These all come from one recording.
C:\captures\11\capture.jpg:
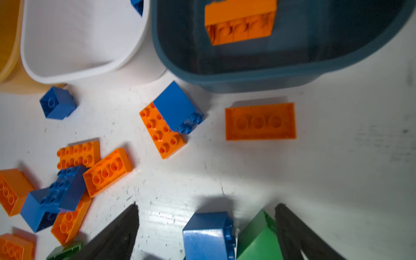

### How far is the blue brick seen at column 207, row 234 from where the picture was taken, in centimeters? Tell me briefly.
12.8 centimetres or so.

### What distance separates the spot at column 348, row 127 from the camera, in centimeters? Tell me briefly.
About 13.2 centimetres.

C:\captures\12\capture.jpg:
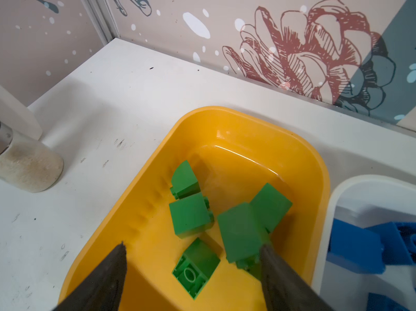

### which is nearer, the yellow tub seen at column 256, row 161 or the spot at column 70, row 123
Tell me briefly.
The yellow tub seen at column 256, row 161 is closer to the camera.

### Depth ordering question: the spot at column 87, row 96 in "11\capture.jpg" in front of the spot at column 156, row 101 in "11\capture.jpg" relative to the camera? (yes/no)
No

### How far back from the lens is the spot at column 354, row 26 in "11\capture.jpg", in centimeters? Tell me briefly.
Its depth is about 11.2 centimetres.

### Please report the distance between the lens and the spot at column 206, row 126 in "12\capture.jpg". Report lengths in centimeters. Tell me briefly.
Somewhere near 23.1 centimetres.

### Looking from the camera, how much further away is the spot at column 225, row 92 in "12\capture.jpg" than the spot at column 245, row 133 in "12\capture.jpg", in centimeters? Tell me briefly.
The spot at column 225, row 92 in "12\capture.jpg" sits 9.5 centimetres further back.

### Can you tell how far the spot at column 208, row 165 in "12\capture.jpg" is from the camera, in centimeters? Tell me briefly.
Around 24.5 centimetres.

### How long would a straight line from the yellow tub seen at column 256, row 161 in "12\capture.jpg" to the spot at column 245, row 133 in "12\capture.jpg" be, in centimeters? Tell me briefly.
roughly 4.2 centimetres

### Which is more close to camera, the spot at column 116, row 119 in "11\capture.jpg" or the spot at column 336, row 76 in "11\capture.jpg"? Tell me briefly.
Going with the spot at column 336, row 76 in "11\capture.jpg".

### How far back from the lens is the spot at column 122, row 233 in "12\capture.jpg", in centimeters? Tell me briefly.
Depth: 17.7 centimetres.

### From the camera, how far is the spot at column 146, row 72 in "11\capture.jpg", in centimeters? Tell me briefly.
The spot at column 146, row 72 in "11\capture.jpg" sits about 15.8 centimetres away.

